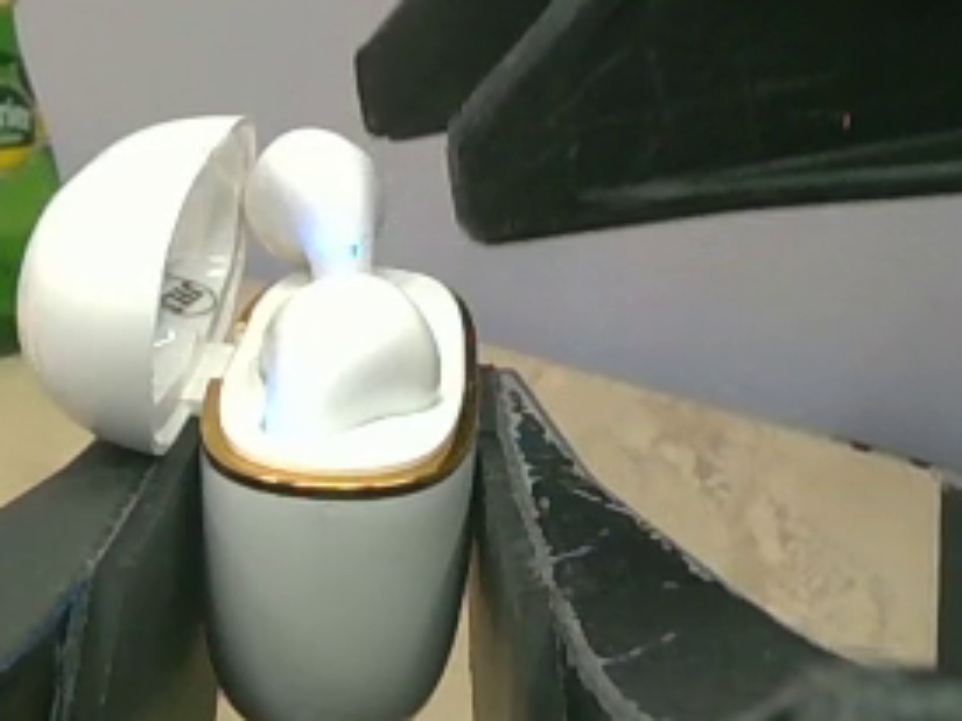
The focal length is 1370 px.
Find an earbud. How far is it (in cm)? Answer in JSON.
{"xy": [313, 190], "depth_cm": 14.1}
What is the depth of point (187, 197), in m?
0.117
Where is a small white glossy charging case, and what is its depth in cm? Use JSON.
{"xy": [337, 533], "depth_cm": 10.1}
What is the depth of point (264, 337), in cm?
11.4
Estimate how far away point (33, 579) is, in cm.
8.6
